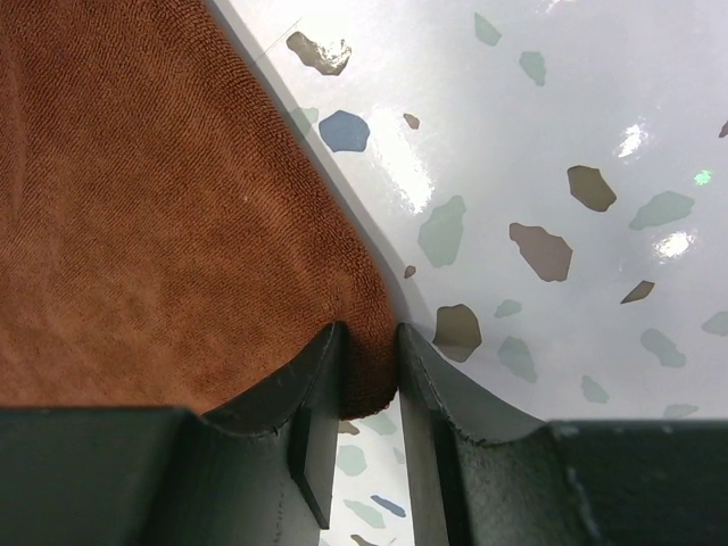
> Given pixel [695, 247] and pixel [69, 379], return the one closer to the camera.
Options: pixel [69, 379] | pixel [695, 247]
pixel [695, 247]
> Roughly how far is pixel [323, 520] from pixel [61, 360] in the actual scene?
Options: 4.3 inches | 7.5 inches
7.5 inches
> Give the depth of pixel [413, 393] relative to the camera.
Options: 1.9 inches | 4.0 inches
4.0 inches
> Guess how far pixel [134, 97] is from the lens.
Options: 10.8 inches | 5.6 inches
5.6 inches
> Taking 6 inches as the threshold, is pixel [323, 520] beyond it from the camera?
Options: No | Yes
No
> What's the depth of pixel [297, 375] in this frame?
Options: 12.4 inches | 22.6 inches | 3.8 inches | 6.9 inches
3.8 inches
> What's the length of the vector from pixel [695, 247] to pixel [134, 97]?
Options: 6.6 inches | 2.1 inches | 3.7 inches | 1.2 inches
6.6 inches
